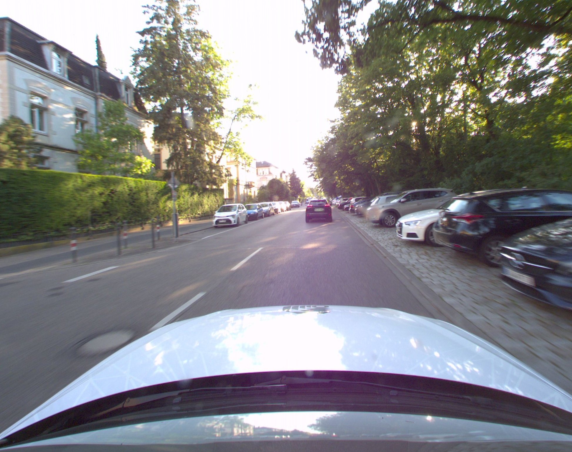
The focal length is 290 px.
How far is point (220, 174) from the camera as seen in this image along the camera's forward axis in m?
27.3

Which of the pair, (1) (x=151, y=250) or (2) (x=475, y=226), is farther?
(1) (x=151, y=250)

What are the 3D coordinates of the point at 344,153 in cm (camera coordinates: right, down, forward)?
(768, -937, 3595)

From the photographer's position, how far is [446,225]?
20.2 feet

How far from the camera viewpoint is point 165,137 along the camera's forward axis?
2508cm

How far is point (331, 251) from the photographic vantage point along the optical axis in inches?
331

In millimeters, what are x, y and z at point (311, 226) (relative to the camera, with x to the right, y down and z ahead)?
(1519, -7, 16249)

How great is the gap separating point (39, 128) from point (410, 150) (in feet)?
84.3

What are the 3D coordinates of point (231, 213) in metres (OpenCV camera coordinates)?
(-3.44, -0.83, 18.58)

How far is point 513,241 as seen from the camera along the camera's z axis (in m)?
3.86

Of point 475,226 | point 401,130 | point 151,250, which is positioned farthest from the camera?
point 401,130

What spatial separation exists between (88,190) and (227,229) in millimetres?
7264

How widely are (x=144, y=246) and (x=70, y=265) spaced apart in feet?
9.93

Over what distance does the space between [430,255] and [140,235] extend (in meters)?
15.1

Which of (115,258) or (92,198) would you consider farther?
(92,198)

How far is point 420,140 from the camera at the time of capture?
1955 cm

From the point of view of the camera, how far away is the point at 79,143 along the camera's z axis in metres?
19.2

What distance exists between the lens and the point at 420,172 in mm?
21101

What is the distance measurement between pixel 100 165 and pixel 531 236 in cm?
2214

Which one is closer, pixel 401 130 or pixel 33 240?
pixel 33 240

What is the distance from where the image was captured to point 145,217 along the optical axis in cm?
1919

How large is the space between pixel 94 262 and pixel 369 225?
11466 mm

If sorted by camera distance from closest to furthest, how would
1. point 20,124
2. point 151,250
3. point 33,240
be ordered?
point 151,250, point 33,240, point 20,124
